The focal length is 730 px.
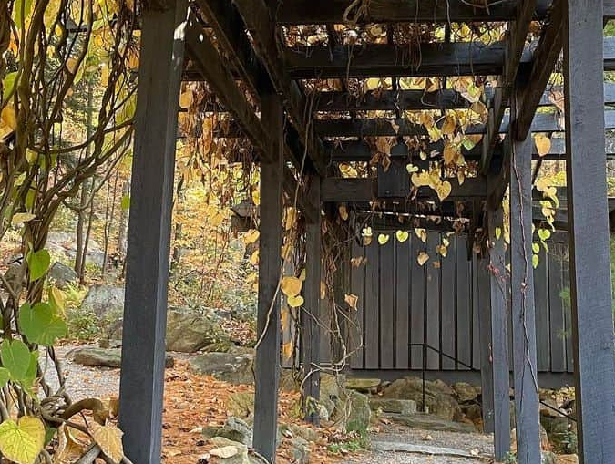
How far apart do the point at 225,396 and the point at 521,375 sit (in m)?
2.34

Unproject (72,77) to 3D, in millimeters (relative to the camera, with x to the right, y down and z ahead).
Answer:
(-616, -405, 1940)

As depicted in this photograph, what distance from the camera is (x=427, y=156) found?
5.34 meters

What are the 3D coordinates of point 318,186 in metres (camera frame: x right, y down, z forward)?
(0.09, -0.37, 5.89)

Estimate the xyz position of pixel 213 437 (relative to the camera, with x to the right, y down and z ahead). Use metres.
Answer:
(-0.47, 1.03, 3.74)

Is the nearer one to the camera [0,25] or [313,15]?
[0,25]

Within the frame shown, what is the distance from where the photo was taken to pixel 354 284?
9.10 meters

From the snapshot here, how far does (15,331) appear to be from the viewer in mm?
1839

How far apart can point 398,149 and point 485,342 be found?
2.76 meters

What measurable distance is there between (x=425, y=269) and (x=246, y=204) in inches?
113

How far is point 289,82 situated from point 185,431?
1.88 m

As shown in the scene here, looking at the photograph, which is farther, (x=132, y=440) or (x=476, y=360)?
(x=476, y=360)

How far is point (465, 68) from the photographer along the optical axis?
11.8 feet

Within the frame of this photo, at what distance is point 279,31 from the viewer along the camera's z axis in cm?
335

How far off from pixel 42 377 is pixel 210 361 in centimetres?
482

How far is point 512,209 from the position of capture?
13.6 ft

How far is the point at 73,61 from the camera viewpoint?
2197 millimetres

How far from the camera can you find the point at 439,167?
17.1ft

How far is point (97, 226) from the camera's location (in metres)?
13.9

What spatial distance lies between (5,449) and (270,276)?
241 cm

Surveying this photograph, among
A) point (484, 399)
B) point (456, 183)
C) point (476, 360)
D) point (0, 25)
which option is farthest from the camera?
point (476, 360)

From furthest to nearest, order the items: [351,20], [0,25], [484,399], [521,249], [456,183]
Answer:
[484,399], [456,183], [521,249], [351,20], [0,25]

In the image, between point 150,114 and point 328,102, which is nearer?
point 150,114
